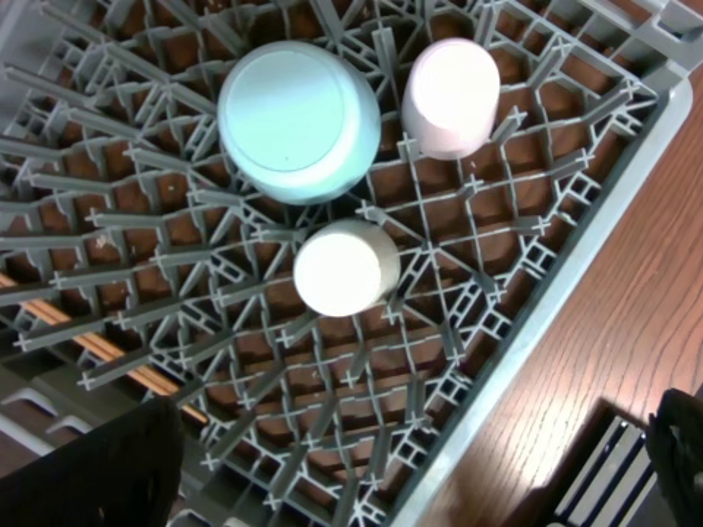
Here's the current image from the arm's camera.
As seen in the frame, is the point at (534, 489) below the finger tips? yes
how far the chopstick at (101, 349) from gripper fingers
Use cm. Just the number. 41.8
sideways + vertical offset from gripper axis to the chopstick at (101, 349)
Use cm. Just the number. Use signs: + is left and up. 27.1, -17.0
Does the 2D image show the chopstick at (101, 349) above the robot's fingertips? yes
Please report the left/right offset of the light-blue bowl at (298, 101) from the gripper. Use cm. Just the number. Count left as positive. 7.6
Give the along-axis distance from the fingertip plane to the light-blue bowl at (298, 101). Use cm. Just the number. 26.1
